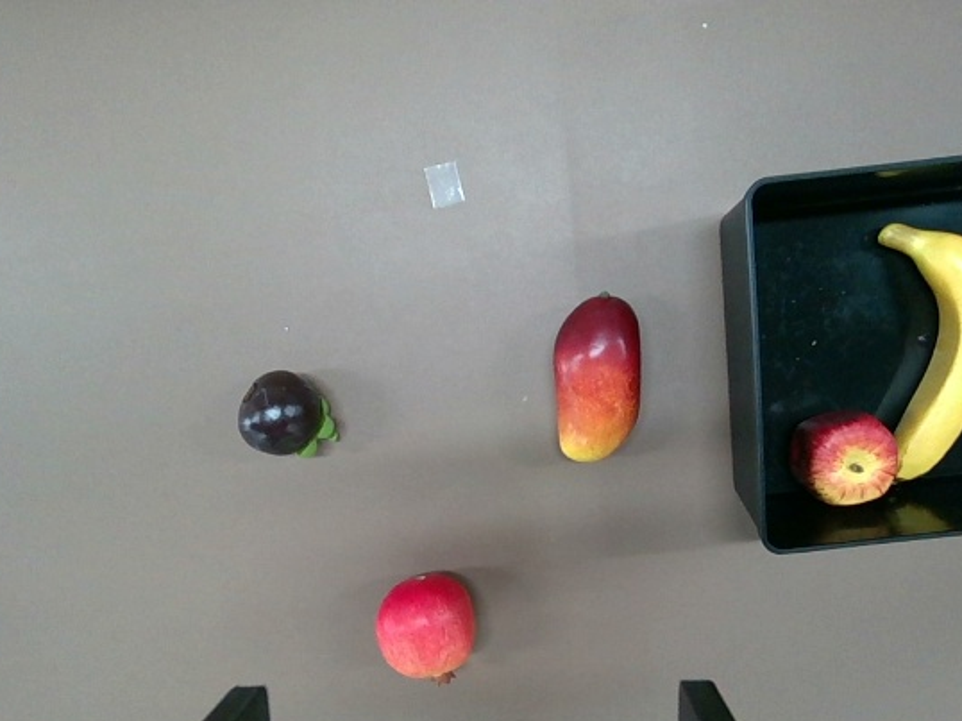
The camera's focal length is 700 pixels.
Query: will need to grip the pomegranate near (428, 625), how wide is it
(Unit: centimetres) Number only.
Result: 7.6
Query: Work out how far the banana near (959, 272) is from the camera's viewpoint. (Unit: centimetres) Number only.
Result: 48.6
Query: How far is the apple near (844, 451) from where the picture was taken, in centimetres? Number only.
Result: 48.6
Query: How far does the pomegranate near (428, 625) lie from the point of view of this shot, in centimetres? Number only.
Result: 51.3
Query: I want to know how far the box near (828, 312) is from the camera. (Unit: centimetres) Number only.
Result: 52.5
